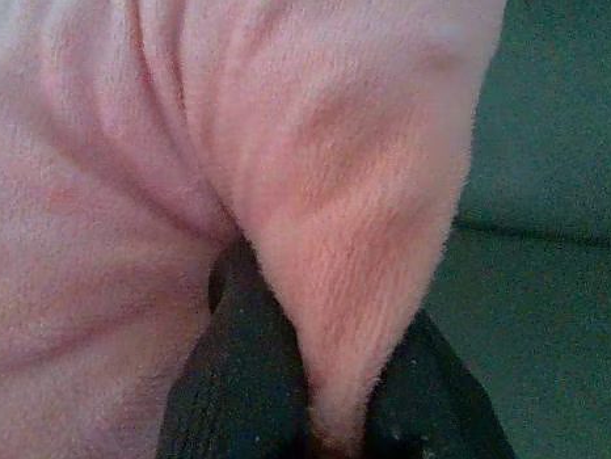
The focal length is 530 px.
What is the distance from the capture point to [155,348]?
3.61 inches

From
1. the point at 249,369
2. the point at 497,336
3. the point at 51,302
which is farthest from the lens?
the point at 497,336

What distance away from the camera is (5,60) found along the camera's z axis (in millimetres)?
105

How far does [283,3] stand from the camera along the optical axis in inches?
3.04

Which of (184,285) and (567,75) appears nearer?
(184,285)

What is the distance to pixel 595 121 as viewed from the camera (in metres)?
0.49

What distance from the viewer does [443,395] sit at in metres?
0.06

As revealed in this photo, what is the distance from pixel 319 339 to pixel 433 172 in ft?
0.08

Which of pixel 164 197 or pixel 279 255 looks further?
pixel 164 197

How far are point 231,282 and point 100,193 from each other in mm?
40

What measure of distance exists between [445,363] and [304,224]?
0.077ft

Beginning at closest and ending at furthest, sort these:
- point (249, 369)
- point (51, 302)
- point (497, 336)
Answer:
1. point (249, 369)
2. point (51, 302)
3. point (497, 336)

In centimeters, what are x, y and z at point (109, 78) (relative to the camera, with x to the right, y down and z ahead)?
(-3.8, -2.9, 10.0)

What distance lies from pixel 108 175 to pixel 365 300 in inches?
2.39

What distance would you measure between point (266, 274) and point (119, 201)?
0.134 feet

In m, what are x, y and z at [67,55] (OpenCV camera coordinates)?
(-0.048, -0.035, 0.103)

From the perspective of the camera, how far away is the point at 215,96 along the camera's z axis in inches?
3.41

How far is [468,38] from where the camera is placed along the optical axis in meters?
0.08

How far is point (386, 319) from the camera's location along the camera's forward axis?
0.207 feet

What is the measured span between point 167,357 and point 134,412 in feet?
0.04

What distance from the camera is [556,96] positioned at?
0.49 meters

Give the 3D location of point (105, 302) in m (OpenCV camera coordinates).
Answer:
(-0.035, 0.013, 0.091)

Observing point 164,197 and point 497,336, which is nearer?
point 164,197
